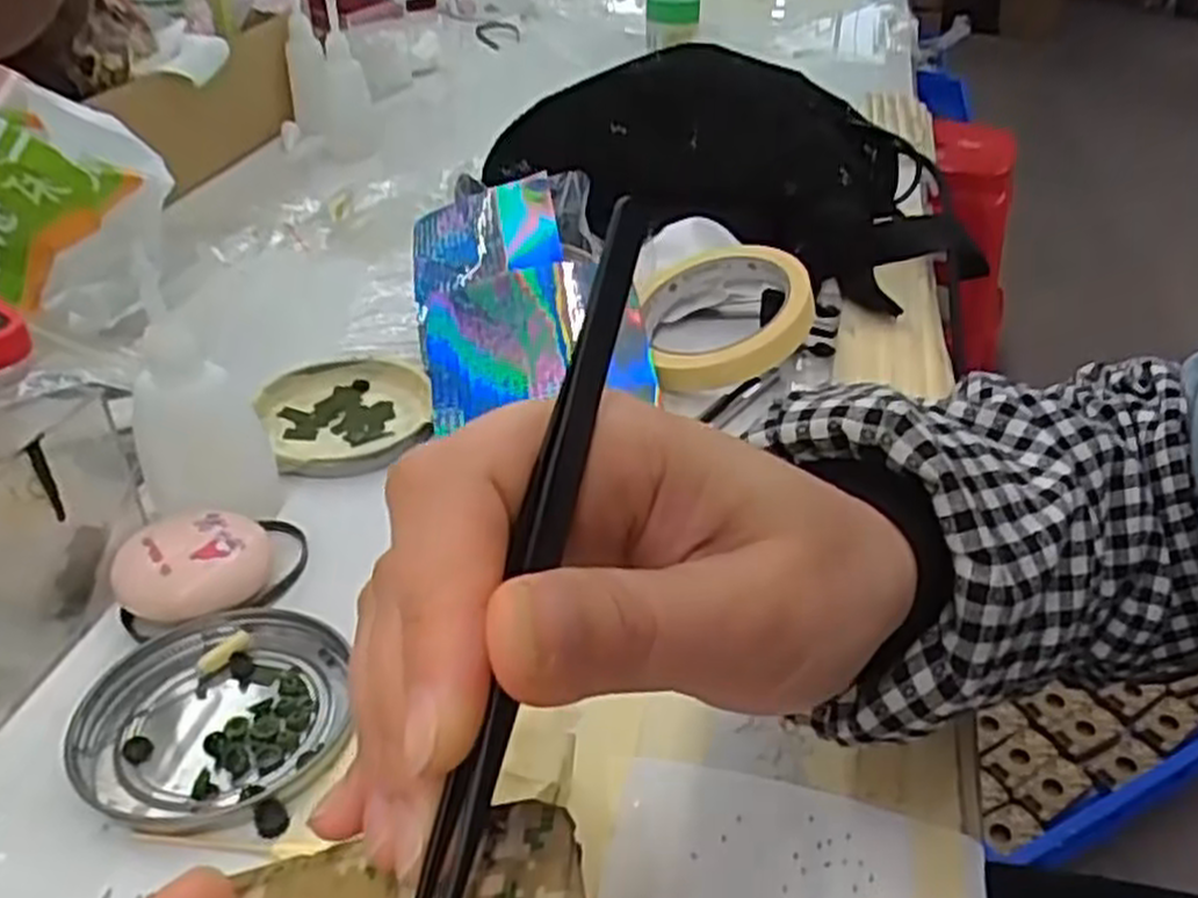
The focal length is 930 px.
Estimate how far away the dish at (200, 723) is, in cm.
28.7
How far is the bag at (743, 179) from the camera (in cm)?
58.4
